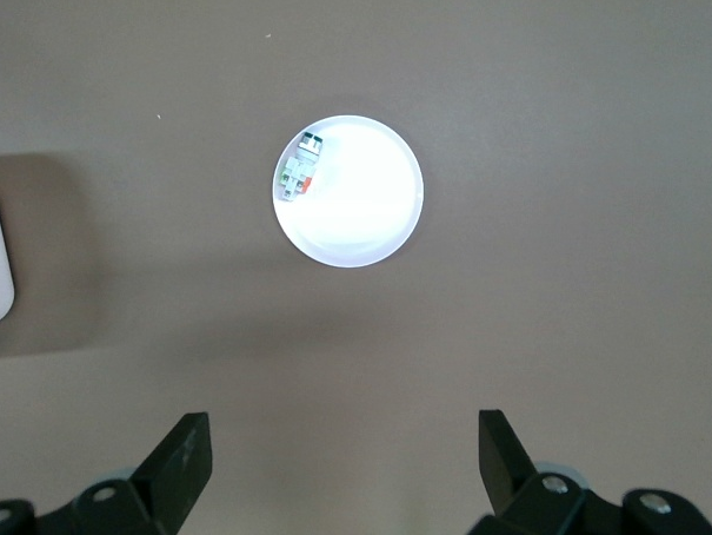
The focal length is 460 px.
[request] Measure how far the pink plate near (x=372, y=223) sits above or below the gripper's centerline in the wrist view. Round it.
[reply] up by 2 inches
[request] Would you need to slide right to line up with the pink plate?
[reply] yes
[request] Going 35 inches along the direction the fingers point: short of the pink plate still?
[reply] no
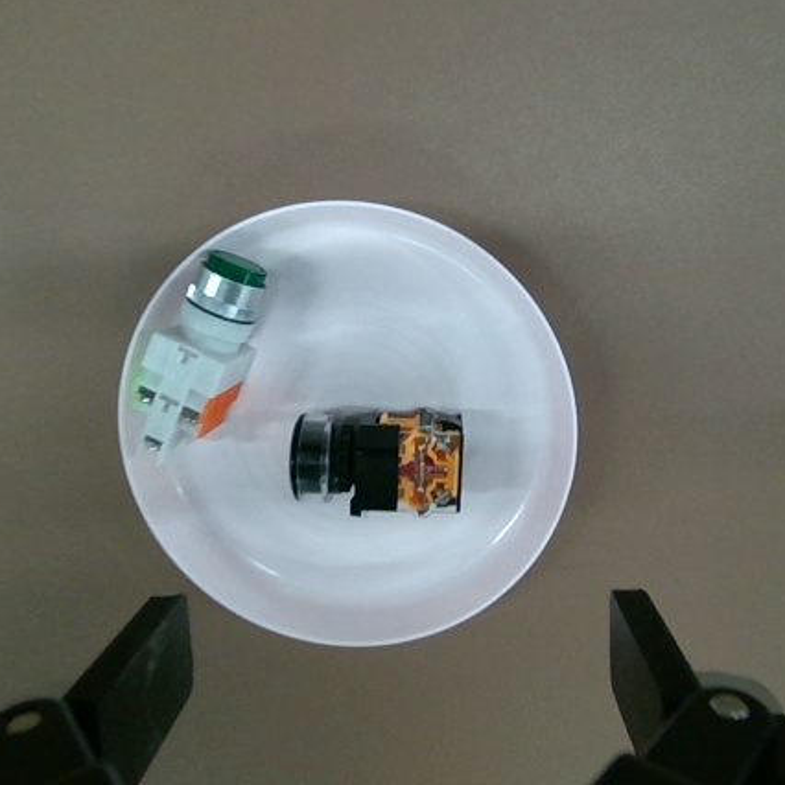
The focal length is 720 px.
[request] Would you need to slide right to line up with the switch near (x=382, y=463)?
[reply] no
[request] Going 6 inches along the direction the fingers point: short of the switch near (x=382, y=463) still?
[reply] no
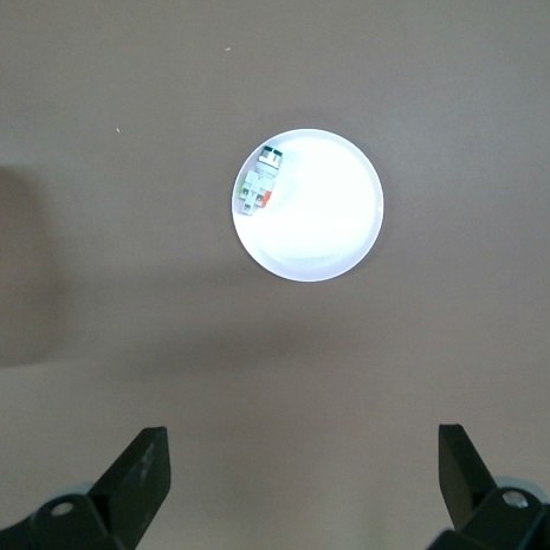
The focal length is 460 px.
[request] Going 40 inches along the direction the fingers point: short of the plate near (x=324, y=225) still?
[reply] no
